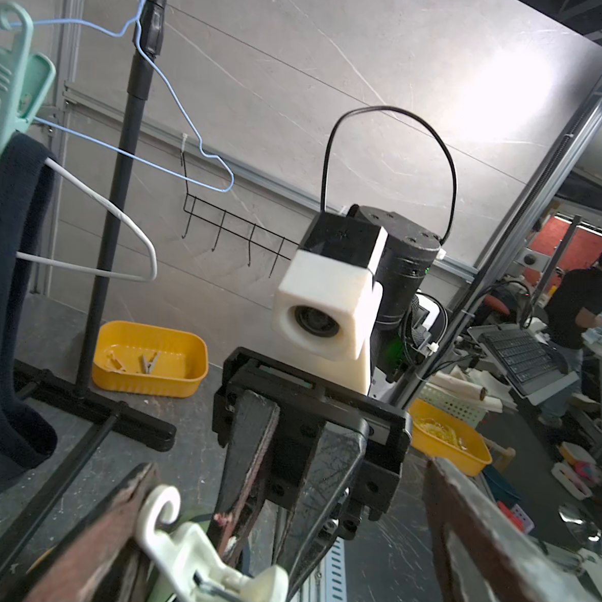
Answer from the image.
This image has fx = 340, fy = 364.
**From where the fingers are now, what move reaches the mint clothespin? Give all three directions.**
5.2 inches left, 3.9 inches up, 5.1 inches forward

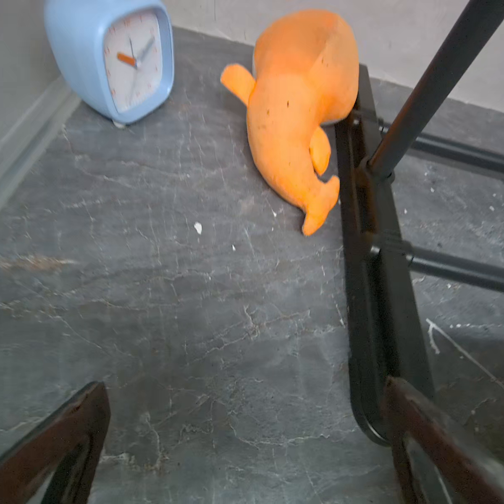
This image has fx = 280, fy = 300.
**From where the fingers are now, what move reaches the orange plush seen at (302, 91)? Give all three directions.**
2.0 inches right, 3.4 inches up, 8.6 inches forward

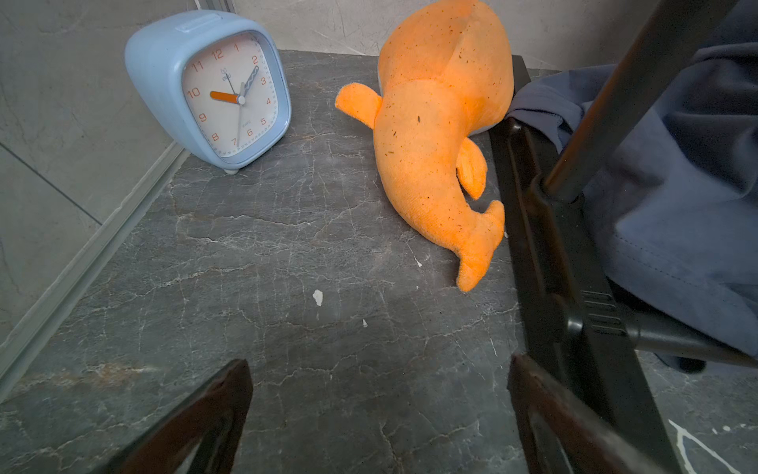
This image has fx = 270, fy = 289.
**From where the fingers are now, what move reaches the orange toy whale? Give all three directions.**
1.9 inches right, 3.8 inches up, 5.9 inches forward

